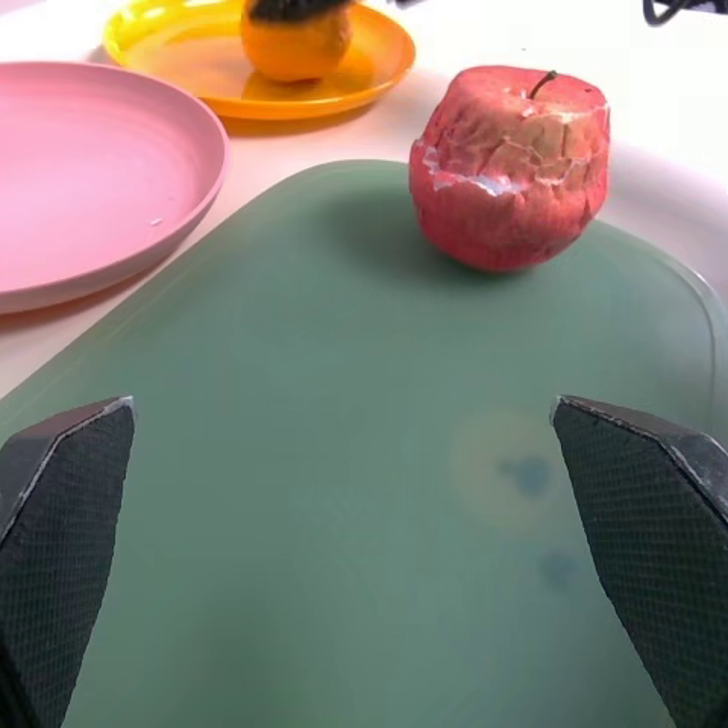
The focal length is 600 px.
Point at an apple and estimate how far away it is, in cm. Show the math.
Position in the image: (508, 164)
Opposite edges: (503, 272), (514, 67)
Size in the image = √((514 - 503)² + (272 - 67)²) = 205 px
True size ≈ 7.9 cm
Distance from the camera = focal length · true size / size in the image = 600 · 7.9 / 205 = 23.1 cm
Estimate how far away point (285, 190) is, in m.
0.294
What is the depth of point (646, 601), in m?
0.076
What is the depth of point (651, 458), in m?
0.075
